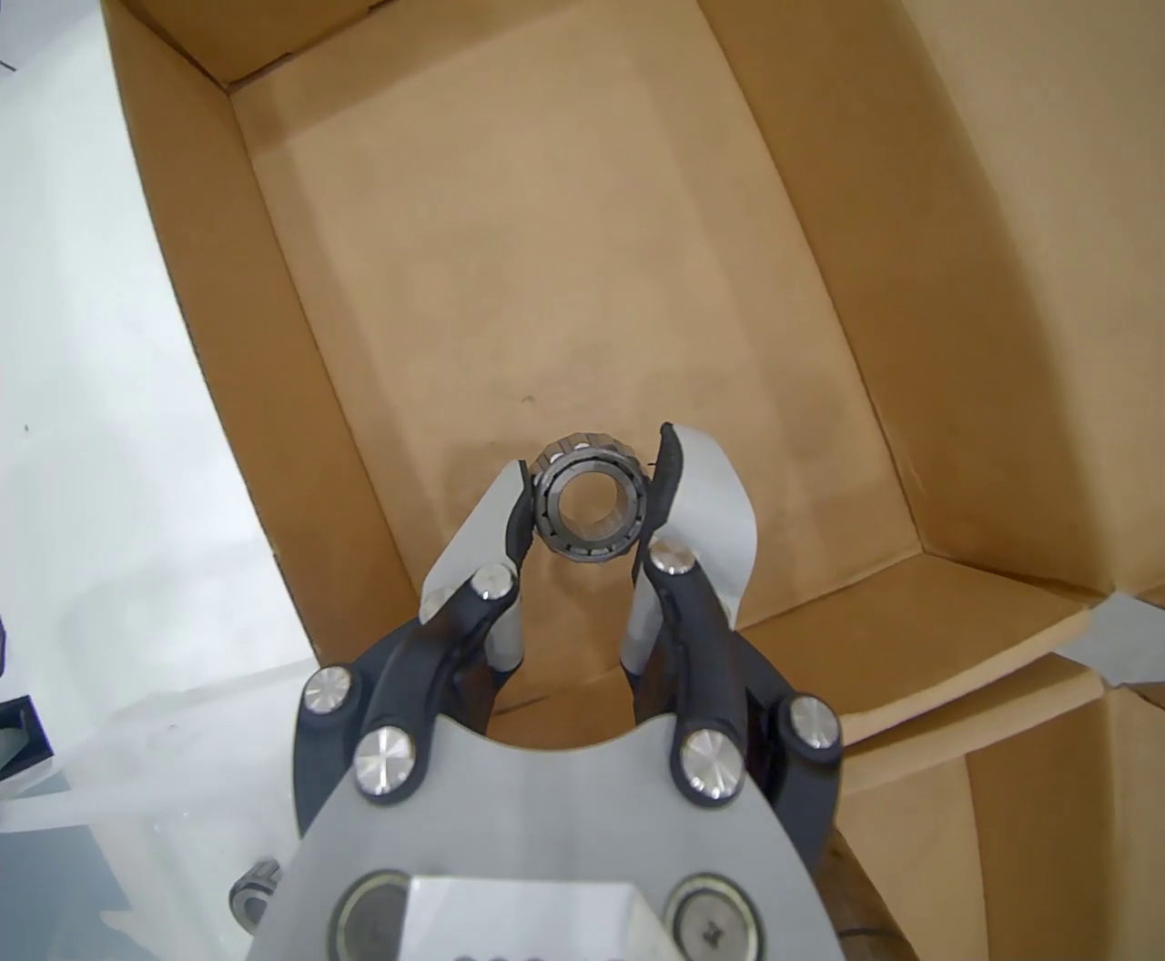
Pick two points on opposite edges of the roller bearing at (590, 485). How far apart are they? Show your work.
Physical size ≈ 3.7 cm
Edge pixels: (586, 433), (596, 563)
Apparent size = sqrt((596 - 586)^2 + (563 - 433)^2) = 130 px
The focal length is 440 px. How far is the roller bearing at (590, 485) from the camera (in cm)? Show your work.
Distance = focal length * physical size / apparent size = 440 * 3.7 / 130 = 12.5 cm
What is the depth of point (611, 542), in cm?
12.4
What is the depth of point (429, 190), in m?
0.175
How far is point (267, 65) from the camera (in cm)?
17.7
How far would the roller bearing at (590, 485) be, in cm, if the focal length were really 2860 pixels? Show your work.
Distance = focal length * physical size / apparent size = 2860 * 3.7 / 130 = 81.4 cm
